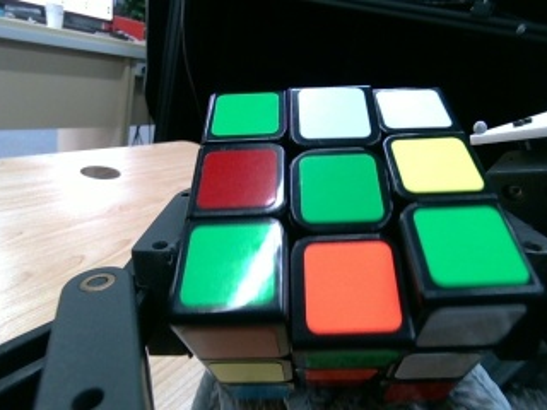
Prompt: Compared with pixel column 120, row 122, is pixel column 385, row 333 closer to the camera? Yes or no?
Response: Yes

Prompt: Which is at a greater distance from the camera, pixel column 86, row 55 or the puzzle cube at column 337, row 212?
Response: Pixel column 86, row 55 is the more distant one.

